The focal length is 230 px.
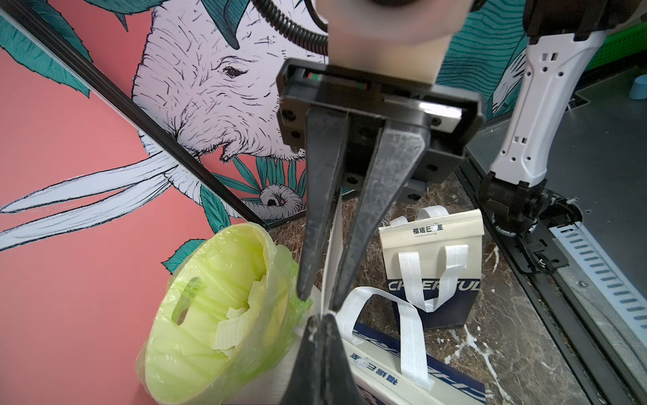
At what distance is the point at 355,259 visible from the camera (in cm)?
9.7

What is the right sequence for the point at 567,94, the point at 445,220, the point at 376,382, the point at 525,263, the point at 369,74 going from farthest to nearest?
the point at 525,263 → the point at 567,94 → the point at 445,220 → the point at 376,382 → the point at 369,74

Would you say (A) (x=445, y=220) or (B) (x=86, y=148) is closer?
(A) (x=445, y=220)

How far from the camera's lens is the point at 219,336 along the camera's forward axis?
0.490m

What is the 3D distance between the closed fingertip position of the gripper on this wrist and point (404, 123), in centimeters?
9.0

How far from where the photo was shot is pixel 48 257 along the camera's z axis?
1.432 ft

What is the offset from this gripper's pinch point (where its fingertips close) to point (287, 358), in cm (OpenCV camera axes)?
(-4.7, 18.8, 26.1)

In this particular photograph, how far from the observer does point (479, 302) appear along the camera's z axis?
0.432 meters

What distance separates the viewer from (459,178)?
60.4 centimetres

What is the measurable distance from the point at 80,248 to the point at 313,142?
2.094ft

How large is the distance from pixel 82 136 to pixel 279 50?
0.511 m

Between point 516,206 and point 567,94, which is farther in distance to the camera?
point 516,206

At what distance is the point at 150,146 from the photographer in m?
0.681

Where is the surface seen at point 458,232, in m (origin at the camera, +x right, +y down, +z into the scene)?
(0.173, 0.041, 0.278)

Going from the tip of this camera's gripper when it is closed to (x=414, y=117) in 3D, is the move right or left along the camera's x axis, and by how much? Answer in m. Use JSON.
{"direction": "right", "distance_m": 0.043}

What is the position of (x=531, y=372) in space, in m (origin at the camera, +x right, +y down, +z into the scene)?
(0.330, 0.253, 0.350)

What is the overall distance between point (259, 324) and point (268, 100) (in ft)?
1.707

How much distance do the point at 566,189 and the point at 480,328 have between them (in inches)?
12.81

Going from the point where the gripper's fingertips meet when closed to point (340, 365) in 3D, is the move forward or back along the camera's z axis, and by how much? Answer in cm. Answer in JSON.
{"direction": "back", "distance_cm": 2.8}

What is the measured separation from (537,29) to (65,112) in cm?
90.9

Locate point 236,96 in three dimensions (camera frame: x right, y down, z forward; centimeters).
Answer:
(-22.1, -25.5, 61.6)

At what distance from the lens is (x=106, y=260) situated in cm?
50.9

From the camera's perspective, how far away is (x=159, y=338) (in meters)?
0.398

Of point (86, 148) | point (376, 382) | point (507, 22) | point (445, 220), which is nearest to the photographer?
point (376, 382)

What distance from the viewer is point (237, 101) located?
2.053 ft

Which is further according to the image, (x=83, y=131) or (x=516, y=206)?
(x=83, y=131)

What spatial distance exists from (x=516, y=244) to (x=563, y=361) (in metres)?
0.180
